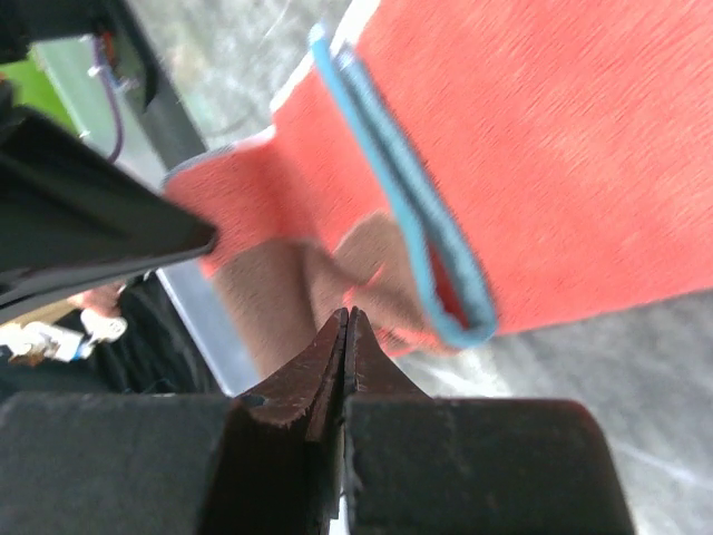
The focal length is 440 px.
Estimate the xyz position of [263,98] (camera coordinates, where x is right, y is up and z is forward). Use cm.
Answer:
(-5.6, 9.2, 24.0)

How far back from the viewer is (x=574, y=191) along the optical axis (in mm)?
117

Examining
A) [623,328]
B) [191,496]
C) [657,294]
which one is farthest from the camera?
[623,328]

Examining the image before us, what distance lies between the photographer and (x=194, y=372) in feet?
3.403

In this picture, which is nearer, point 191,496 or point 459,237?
point 191,496

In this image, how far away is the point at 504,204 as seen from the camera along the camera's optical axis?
0.451ft

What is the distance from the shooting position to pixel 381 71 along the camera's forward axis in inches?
5.95

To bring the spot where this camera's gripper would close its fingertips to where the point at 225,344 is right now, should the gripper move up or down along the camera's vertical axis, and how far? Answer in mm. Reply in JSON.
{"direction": "down", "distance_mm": 94}

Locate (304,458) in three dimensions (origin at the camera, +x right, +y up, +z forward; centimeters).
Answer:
(-0.7, -2.3, 5.2)

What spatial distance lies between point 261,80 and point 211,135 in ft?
0.353

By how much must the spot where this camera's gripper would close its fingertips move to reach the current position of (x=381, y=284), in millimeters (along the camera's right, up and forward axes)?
(12, 10, 36)

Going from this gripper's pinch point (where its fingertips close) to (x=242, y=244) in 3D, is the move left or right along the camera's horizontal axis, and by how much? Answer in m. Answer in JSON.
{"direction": "left", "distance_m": 0.050}

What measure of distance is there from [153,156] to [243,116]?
25.0cm

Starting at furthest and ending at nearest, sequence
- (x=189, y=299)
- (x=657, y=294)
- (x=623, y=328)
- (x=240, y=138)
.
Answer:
(x=189, y=299) > (x=240, y=138) > (x=623, y=328) > (x=657, y=294)

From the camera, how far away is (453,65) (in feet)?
0.424

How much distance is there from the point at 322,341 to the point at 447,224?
0.069m

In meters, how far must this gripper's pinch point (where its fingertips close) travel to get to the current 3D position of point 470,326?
0.046

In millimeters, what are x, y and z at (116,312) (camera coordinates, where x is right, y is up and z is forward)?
(-572, -109, 998)

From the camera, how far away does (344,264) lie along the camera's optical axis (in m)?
0.198

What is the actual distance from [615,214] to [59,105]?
1.080m

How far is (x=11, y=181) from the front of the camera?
14.8cm

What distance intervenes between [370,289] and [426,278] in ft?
0.110

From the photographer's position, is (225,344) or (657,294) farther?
(225,344)

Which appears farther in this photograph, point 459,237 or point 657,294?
point 459,237

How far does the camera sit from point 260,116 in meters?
0.252

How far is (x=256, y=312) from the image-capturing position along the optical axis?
8.00 inches
